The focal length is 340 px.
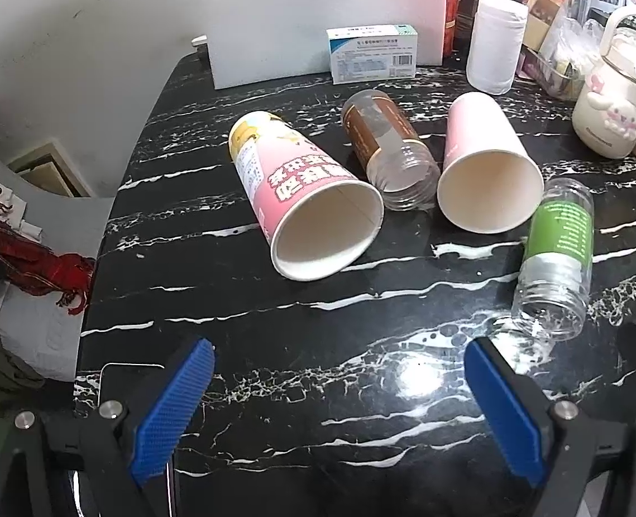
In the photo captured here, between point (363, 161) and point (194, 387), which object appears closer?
point (194, 387)

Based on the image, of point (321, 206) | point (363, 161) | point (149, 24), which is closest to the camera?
point (321, 206)

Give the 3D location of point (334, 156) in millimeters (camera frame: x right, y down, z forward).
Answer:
(17, -108, 354)

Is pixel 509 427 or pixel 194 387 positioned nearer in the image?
pixel 509 427

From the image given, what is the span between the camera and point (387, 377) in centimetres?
22.8

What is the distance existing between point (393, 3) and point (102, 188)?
91.8 cm

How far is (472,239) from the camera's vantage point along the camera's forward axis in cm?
27.9

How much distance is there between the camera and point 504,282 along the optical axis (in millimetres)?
253

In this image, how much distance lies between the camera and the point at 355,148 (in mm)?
308

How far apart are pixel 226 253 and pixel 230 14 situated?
349 millimetres

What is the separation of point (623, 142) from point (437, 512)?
0.423m

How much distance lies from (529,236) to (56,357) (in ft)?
2.746

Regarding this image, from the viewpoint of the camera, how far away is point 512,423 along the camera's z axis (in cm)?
7.4

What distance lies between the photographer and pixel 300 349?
9.74 inches

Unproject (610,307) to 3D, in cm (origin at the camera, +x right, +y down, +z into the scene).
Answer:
(25.8, 4.9, 22.1)

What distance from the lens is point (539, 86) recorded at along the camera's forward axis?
0.408 m

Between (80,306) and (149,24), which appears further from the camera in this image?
(80,306)

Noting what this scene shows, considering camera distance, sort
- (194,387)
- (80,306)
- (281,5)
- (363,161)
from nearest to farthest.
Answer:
(194,387) < (363,161) < (281,5) < (80,306)

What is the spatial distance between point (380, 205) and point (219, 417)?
19.6 cm

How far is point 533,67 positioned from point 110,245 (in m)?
0.637

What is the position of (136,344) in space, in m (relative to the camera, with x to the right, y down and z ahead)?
(-0.157, 0.076, 0.261)

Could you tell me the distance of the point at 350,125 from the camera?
0.313 meters

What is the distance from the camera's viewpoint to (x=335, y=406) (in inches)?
8.72
